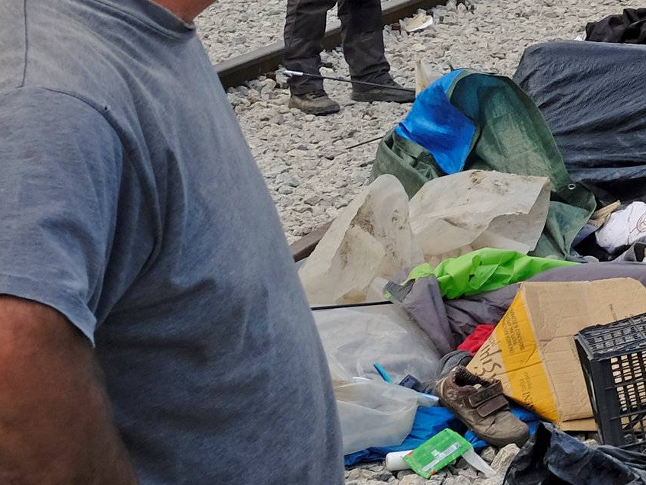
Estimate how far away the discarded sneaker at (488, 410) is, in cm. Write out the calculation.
Opposite edges: (449, 371), (523, 443)
Actual size across the view ≈ 31.6 cm
Apparent size = √((523 − 449)² + (443 − 371)²) = 103 px
Focal length ≈ 1770 px
Depth = focal length × actual size / apparent size = 1770 × 31.6 / 103 = 543.0 cm
